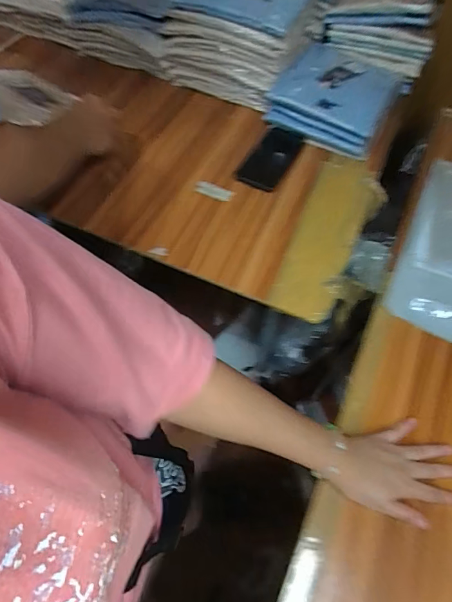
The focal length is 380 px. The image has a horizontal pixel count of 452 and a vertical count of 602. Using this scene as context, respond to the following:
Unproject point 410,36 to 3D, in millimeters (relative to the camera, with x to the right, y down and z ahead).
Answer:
(387, -554, 790)

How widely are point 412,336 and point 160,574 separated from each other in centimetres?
107.8

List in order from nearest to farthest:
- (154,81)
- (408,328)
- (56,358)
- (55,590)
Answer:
(55,590) → (56,358) → (408,328) → (154,81)

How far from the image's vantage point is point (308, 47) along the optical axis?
2.821 feet

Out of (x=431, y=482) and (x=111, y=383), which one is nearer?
(x=111, y=383)

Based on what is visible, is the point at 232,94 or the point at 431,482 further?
the point at 232,94

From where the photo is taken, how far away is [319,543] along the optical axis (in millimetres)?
408

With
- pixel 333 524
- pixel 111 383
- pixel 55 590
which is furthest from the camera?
pixel 333 524

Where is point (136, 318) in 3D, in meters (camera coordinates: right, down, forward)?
(-0.064, 0.012, 0.272)

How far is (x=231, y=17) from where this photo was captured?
2.370 feet

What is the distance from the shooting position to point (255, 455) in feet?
4.14

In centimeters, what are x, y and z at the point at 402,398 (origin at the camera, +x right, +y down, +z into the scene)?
(23.0, 12.7, 49.3)

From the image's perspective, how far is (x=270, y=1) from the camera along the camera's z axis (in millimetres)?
743

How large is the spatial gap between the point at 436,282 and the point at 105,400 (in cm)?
54.4

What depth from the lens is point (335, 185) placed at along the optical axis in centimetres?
70.3

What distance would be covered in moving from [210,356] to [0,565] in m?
0.21

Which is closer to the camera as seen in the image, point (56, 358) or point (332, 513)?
point (56, 358)

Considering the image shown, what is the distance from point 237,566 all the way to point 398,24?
1.45 meters

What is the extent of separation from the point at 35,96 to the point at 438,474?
869mm

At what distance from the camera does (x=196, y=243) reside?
64.9 centimetres

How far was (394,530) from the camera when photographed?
1.367 feet

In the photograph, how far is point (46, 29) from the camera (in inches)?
35.89

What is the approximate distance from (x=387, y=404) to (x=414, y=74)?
2.415 ft
